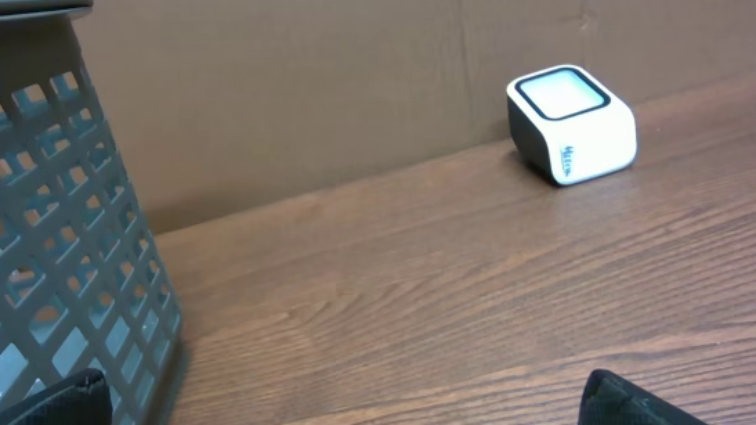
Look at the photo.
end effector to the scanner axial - 0.375 meters
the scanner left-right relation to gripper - Right
